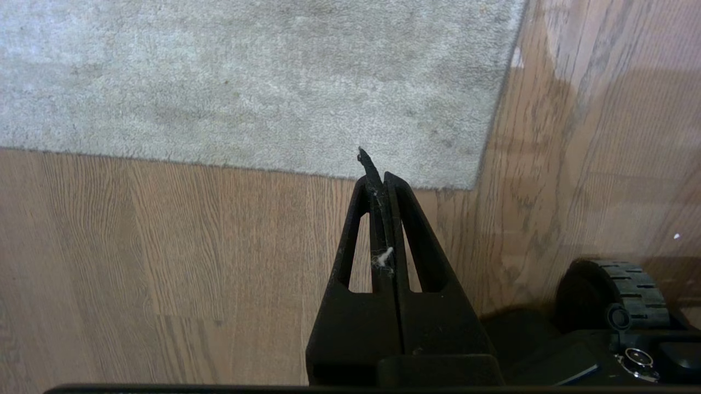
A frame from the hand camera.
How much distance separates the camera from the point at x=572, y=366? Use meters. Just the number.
0.346

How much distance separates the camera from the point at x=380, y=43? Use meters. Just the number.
0.416

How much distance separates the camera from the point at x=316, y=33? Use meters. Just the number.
0.415

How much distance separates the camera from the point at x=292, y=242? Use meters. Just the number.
0.543

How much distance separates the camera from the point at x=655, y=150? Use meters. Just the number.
0.469

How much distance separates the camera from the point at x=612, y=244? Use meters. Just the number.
0.529

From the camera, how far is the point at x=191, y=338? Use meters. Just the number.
0.633

